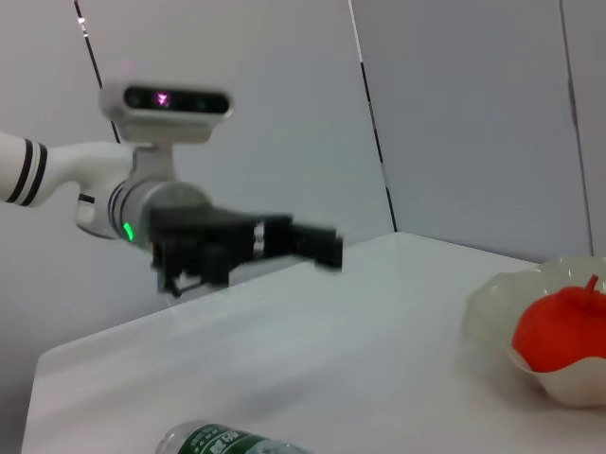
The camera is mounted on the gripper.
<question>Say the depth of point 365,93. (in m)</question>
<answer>0.938</answer>
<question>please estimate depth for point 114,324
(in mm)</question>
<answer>858</answer>
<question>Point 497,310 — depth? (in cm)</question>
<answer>50.1</answer>
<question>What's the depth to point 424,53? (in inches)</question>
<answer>30.9</answer>
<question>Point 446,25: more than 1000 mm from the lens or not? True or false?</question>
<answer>False.</answer>
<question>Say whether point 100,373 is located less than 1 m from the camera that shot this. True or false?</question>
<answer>True.</answer>
